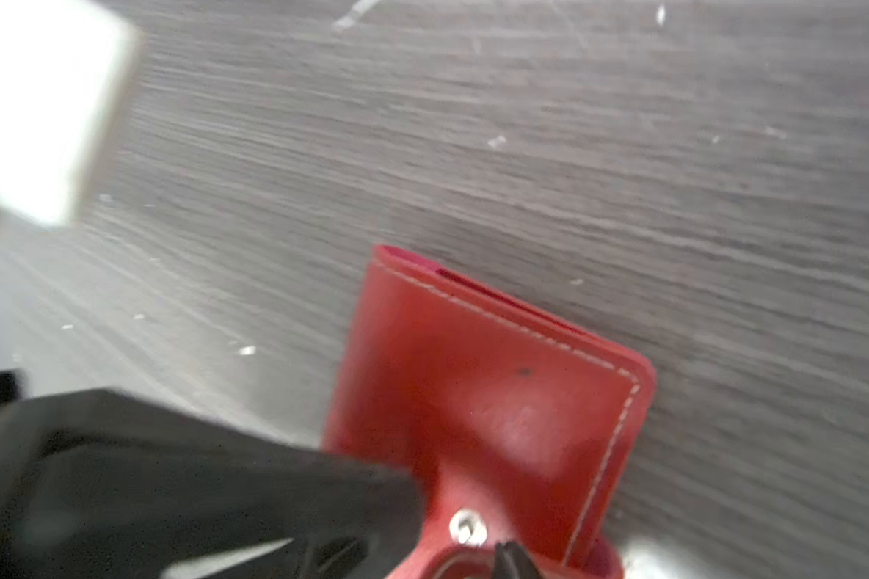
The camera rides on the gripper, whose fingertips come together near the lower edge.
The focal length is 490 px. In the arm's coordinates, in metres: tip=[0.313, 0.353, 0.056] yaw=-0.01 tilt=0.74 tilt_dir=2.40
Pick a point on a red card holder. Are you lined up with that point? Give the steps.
Red card holder: pixel (481, 396)
Going straight down, the gripper lands at: (510, 488)
Gap right in the image ≈ 0.002 m
Gap up in the image ≈ 0.027 m
Image right, in the arm's axes = (cos(yaw), sin(yaw)) = (cos(-0.01), sin(-0.01)) = (1.000, -0.010)
Image up, in the arm's axes = (-sin(yaw), cos(yaw)) = (0.010, 1.000)
Move = gap right × image right + gap up × image up = 0.002 × (1.000, -0.010) + 0.027 × (0.010, 1.000) = (0.002, 0.027) m
New position = tip + move = (0.313, 0.353) + (0.002, 0.027) = (0.315, 0.380) m
Distance to move = √(0.002² + 0.027²) = 0.027 m
Lined up (within 0.02 m)? 0.027 ≥ 0.02, so no
